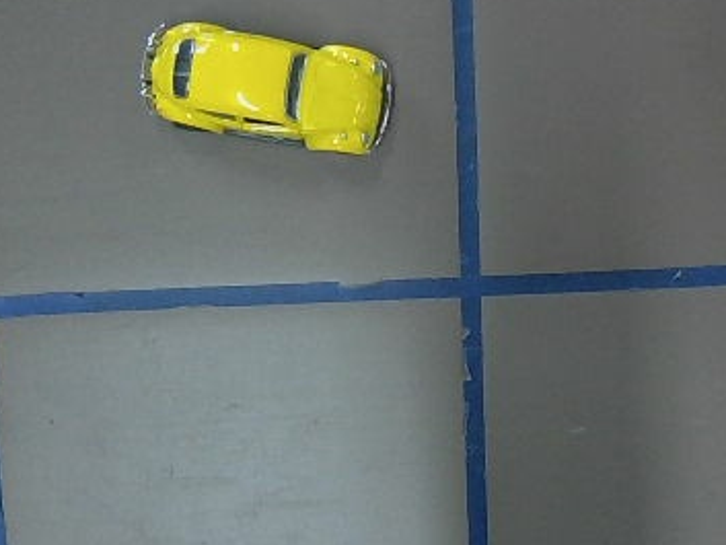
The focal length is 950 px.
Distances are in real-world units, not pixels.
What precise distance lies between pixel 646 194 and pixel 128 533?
309 millimetres

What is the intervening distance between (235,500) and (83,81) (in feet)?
0.71

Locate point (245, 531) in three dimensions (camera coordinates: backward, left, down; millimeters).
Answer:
(-478, 59, 131)

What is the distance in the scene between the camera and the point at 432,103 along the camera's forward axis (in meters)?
0.46

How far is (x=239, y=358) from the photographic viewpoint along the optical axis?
47.4cm

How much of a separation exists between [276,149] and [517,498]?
21.0 centimetres

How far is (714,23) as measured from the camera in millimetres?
454

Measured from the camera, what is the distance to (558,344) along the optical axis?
466 mm

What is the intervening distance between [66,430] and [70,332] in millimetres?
50

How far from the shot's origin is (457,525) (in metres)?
0.47

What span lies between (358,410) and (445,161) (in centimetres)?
13.0

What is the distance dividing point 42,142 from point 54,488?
0.17 meters

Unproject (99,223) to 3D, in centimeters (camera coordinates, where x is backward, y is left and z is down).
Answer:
(-47.3, 12.7, -2.3)

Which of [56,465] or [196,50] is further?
[56,465]

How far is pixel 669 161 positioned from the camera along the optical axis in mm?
459

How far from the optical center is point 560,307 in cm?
46.5

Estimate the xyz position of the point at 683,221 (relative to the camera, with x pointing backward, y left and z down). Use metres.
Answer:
(-0.460, -0.157, -0.025)

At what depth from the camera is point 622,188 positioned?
46.0 centimetres

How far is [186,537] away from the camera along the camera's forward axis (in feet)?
1.57
